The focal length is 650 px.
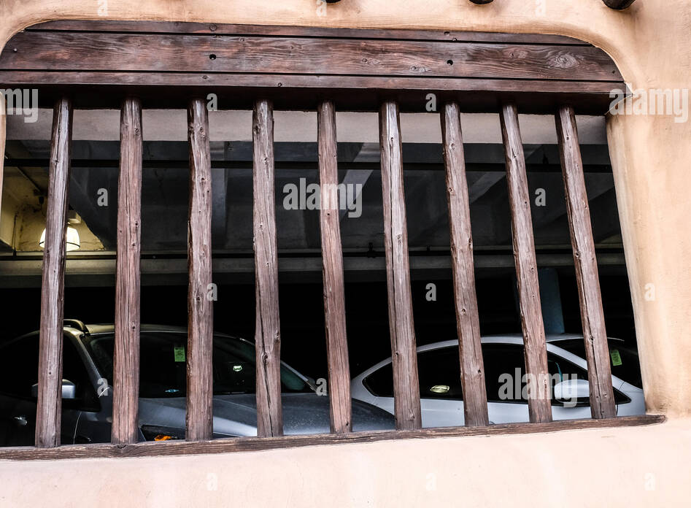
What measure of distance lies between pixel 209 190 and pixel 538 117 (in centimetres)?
159

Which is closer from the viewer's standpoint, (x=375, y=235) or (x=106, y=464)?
(x=106, y=464)

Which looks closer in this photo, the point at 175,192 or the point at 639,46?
the point at 639,46

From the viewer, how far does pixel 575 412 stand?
475cm

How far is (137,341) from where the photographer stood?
8.14 ft

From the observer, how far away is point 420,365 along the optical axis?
558 centimetres

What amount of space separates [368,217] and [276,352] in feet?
20.3

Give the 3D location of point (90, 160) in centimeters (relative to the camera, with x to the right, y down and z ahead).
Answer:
(-186, -68, 465)

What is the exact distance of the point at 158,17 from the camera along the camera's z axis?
8.84ft

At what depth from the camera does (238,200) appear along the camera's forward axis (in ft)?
26.6

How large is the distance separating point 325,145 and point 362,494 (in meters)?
1.37

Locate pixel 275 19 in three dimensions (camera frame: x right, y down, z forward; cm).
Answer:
(-30, -101, 277)

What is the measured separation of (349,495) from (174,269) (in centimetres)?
643

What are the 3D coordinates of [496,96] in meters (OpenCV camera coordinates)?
(0.67, -0.70, 2.88)

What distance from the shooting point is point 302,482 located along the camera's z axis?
89.7 inches

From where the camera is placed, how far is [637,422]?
8.91ft

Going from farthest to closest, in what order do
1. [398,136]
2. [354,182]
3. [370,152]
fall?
1. [354,182]
2. [370,152]
3. [398,136]

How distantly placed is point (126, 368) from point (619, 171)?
2.32m

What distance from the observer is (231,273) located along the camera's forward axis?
870cm

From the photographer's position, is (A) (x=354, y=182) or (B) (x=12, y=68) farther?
(A) (x=354, y=182)

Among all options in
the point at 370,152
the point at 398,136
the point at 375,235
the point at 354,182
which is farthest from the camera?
the point at 375,235

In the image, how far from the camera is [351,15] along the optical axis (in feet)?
9.27

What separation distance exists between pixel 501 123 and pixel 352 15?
32.3 inches
